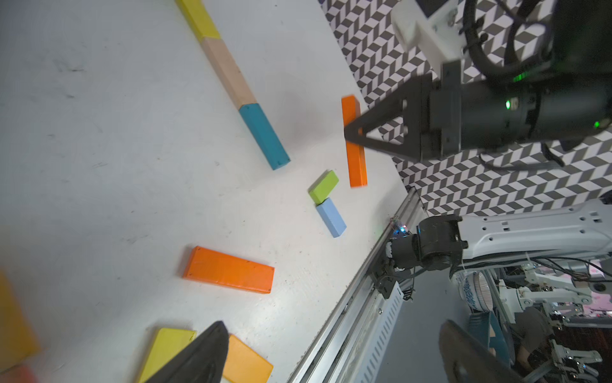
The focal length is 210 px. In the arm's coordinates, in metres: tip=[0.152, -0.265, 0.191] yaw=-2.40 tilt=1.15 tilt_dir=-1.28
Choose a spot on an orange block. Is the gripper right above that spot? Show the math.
Orange block: at (215, 267)
Where the gripper would land: (198, 325)
Gap right in the image ≈ 0.001 m
Gap up in the image ≈ 0.050 m
Image right, in the arm's axes = (cos(yaw), sin(yaw)) = (cos(-2.40), sin(-2.40)) = (-0.737, -0.675)
Image up, in the arm's axes = (-sin(yaw), cos(yaw)) = (0.675, -0.737)
Move = gap right × image right + gap up × image up = 0.001 × (-0.737, -0.675) + 0.050 × (0.675, -0.737) = (0.033, -0.038) m
Goal = tip + move = (0.152, -0.265) + (0.033, -0.038) = (0.185, -0.303) m
Distance to move = √(0.033² + (-0.038)²) = 0.050 m
Lined up (within 0.02 m)? 0.050 ≥ 0.02, so no
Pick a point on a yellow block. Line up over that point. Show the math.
Yellow block: at (173, 339)
Where the gripper would land: (198, 325)
Gap right in the image ≈ -0.020 m
Gap up in the image ≈ -0.009 m
Image right, in the arm's axes = (cos(yaw), sin(yaw)) = (cos(-2.40), sin(-2.40)) = (-0.737, -0.675)
Image up, in the arm's axes = (-sin(yaw), cos(yaw)) = (0.675, -0.737)
Move = gap right × image right + gap up × image up = -0.020 × (-0.737, -0.675) + (-0.009) × (0.675, -0.737) = (0.009, 0.020) m
Goal = tip + move = (0.152, -0.265) + (0.009, 0.020) = (0.161, -0.245) m
Distance to move = √(0.009² + 0.020²) = 0.022 m
Lined up before the move (within 0.02 m)? 0.022 ≥ 0.02, so no
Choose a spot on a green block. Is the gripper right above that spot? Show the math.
Green block: at (319, 192)
Where the gripper would land: (198, 325)
Gap right in the image ≈ 0.141 m
Gap up in the image ≈ 0.189 m
Image right, in the arm's axes = (cos(yaw), sin(yaw)) = (cos(-2.40), sin(-2.40)) = (-0.737, -0.675)
Image up, in the arm's axes = (-sin(yaw), cos(yaw)) = (0.675, -0.737)
Move = gap right × image right + gap up × image up = 0.141 × (-0.737, -0.675) + 0.189 × (0.675, -0.737) = (0.024, -0.234) m
Goal = tip + move = (0.152, -0.265) + (0.024, -0.234) = (0.176, -0.499) m
Distance to move = √(0.024² + (-0.234)²) = 0.235 m
Lined up (within 0.02 m)? 0.235 ≥ 0.02, so no
